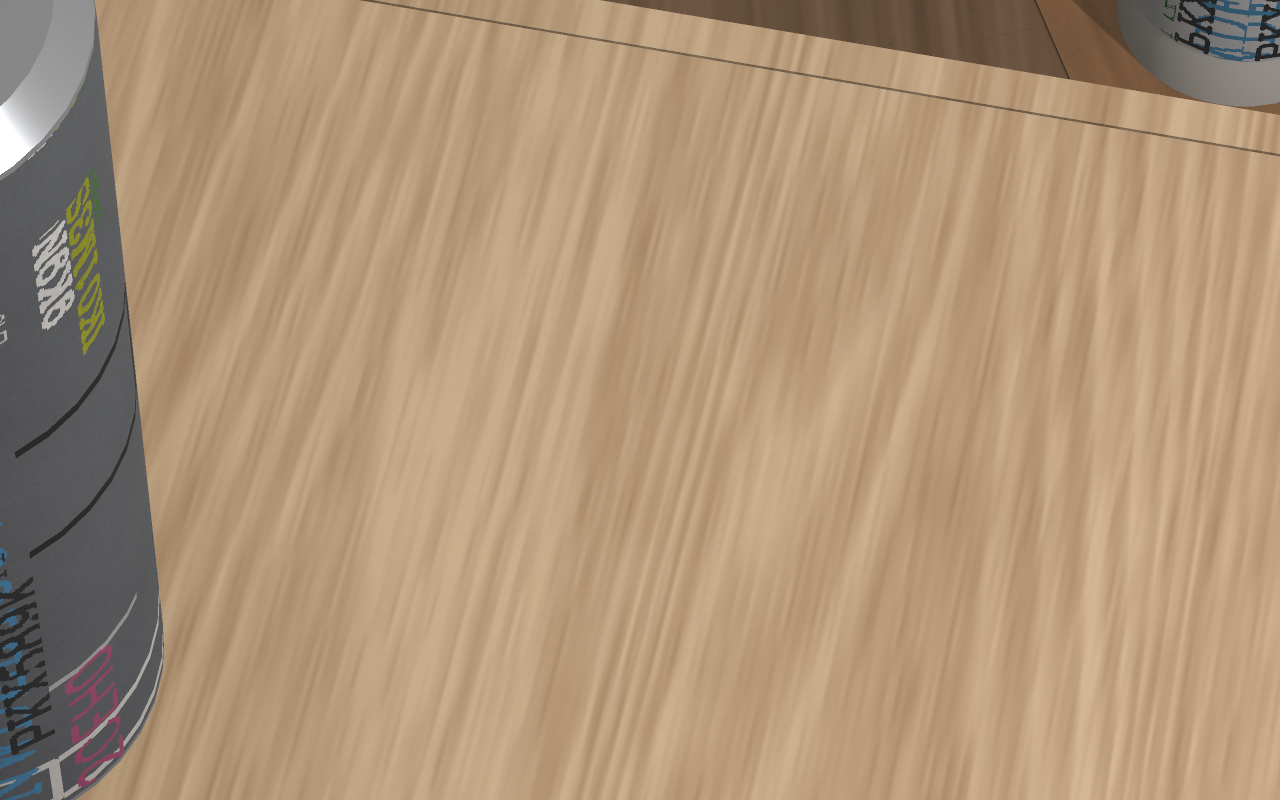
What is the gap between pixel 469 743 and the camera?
0.678 metres

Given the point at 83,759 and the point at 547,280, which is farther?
the point at 547,280

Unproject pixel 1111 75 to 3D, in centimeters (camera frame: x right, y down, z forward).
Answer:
(9.8, -6.7, 113.0)

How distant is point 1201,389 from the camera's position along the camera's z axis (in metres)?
0.710

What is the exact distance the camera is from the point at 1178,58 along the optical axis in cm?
111.9

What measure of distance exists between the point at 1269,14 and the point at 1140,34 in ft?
0.114

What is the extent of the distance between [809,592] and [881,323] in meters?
0.043

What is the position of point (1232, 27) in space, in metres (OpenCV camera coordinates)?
(0.120, -0.076, 1.105)

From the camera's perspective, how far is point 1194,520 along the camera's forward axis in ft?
2.291

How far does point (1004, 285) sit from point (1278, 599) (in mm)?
59

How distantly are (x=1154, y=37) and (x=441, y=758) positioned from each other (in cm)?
47.8

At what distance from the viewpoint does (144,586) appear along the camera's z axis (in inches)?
25.80

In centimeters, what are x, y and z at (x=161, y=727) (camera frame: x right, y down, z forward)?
(-6.0, 4.1, 67.8)

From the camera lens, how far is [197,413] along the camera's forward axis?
27.78 inches

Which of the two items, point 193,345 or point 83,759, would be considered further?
point 193,345

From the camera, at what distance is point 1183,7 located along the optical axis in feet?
3.629

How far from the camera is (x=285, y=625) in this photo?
27.06 inches

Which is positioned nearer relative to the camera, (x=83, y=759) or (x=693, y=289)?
(x=83, y=759)

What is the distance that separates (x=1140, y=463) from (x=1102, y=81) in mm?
433

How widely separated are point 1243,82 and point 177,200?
0.437 m

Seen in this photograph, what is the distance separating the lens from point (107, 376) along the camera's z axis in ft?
2.012
